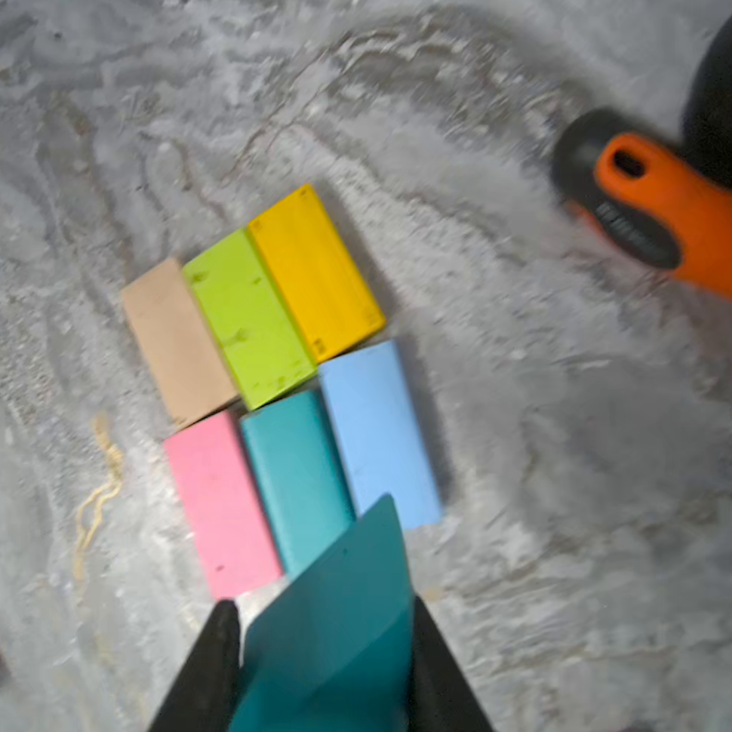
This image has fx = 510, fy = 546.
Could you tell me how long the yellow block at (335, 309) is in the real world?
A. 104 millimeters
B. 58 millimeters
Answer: B
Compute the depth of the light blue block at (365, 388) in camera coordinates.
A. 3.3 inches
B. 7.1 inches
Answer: B
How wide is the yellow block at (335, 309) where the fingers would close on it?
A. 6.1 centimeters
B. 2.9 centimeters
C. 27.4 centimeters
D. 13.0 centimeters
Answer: B
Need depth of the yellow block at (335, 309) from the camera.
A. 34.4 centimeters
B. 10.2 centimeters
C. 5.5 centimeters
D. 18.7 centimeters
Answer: D
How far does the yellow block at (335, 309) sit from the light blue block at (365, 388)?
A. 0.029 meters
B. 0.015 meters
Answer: A
